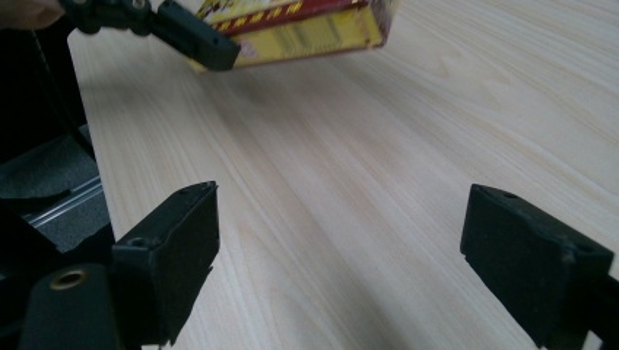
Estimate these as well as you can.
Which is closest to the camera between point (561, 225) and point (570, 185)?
Point (561, 225)
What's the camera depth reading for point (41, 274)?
301 mm
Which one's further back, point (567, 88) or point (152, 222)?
Point (567, 88)
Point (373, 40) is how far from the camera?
141 mm
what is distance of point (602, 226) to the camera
145 mm
